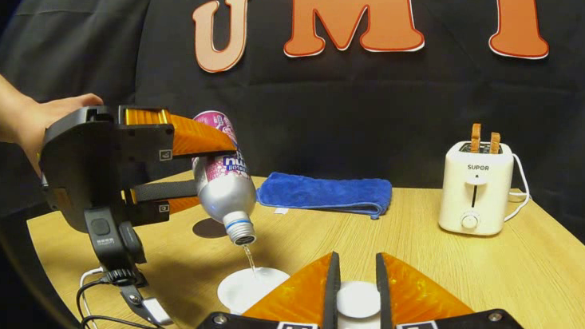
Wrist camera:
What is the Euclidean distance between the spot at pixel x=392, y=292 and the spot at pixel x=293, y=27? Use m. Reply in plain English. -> Taking depth into account, the spot at pixel x=392, y=292 and the spot at pixel x=293, y=27 are 0.681 metres apart.
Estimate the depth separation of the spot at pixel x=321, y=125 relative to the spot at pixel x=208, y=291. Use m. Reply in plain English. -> The additional distance from the camera to the spot at pixel x=321, y=125, beyond the spot at pixel x=208, y=291, is 0.352 metres.
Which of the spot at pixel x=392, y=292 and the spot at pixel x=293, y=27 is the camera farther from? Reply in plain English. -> Given the spot at pixel x=392, y=292 and the spot at pixel x=293, y=27, the farther one from the lens is the spot at pixel x=293, y=27.
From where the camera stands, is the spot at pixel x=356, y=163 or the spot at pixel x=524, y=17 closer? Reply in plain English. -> In the depth comparison of the spot at pixel x=356, y=163 and the spot at pixel x=524, y=17, the closer one is the spot at pixel x=524, y=17.
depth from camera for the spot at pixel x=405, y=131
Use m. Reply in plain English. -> The spot at pixel x=405, y=131 lies at roughly 0.551 metres from the camera.
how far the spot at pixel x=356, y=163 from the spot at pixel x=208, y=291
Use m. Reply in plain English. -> The spot at pixel x=356, y=163 and the spot at pixel x=208, y=291 are 0.496 metres apart.
